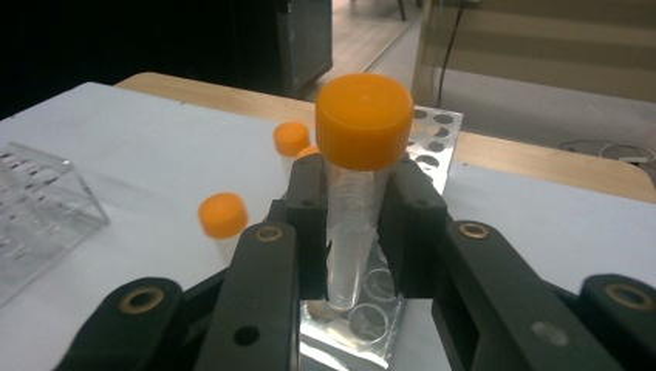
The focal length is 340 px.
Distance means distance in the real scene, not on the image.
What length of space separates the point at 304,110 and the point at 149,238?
0.30 m

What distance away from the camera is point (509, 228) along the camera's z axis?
0.31m

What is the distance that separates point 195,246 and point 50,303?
0.11 meters

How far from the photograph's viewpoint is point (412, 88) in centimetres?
160.7

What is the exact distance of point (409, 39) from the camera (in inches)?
108.57

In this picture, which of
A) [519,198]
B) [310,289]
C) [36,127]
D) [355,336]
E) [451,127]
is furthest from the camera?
[36,127]

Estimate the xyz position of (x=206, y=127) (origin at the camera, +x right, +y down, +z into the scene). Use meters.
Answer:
(-0.161, -0.077, 0.447)

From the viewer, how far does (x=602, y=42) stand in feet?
3.82

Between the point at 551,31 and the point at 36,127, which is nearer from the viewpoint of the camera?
the point at 36,127

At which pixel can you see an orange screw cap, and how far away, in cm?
[364,125], 5.8 cm

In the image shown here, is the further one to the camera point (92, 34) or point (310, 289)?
point (92, 34)

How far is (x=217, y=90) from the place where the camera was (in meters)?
0.57

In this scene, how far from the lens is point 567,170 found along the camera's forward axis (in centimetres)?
39.8

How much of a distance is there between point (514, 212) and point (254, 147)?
29.1 centimetres

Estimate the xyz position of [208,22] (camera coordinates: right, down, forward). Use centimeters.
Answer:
(-44.9, -61.4, 126.0)

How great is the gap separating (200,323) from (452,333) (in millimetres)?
50

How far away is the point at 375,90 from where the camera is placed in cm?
6.4

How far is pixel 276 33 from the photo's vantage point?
1.44 metres
